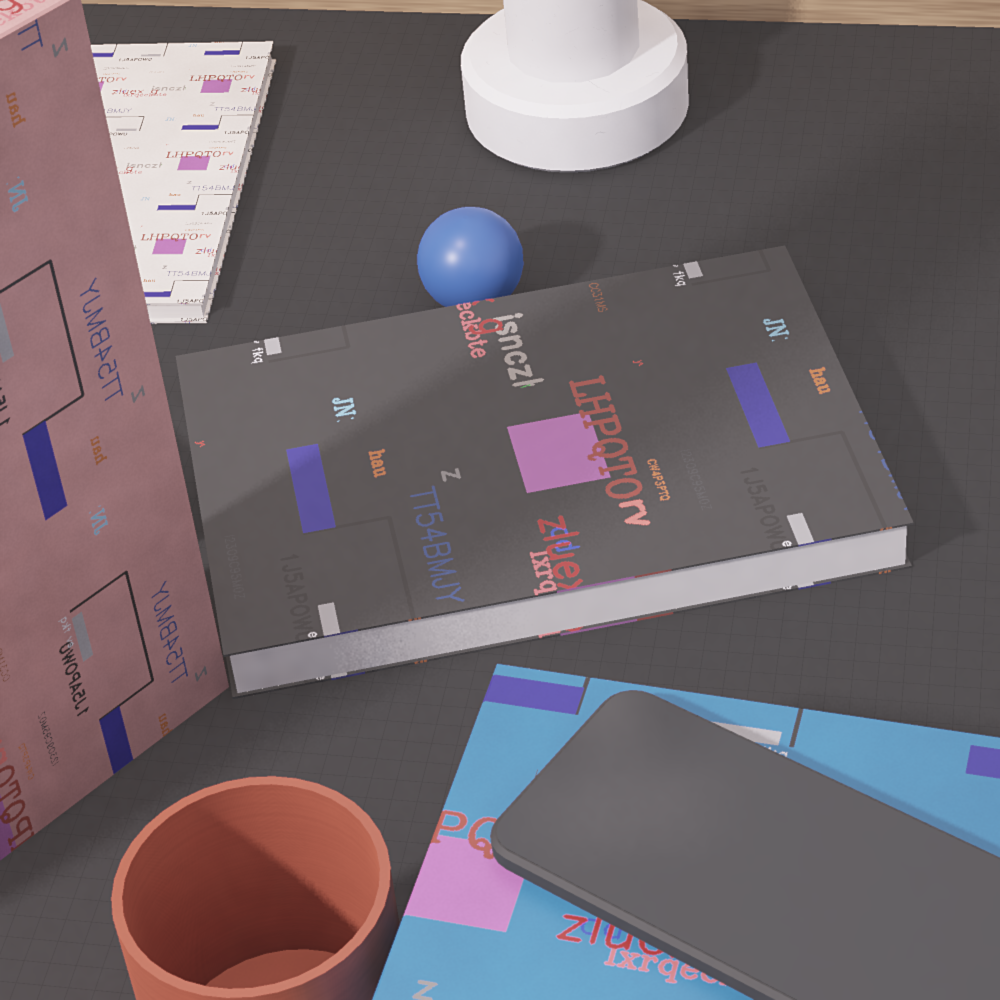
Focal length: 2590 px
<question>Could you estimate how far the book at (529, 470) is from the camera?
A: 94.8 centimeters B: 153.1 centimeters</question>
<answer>A</answer>
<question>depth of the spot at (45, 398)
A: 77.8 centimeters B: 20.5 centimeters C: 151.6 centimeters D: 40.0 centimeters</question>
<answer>A</answer>
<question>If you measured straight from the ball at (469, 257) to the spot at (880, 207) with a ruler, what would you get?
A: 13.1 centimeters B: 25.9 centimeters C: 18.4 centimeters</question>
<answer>C</answer>
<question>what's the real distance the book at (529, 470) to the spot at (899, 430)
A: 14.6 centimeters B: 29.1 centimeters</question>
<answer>A</answer>
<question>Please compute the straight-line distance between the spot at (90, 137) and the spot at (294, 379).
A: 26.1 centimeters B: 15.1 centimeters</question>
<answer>A</answer>
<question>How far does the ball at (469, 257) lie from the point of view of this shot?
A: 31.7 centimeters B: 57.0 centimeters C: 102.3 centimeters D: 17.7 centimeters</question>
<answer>C</answer>
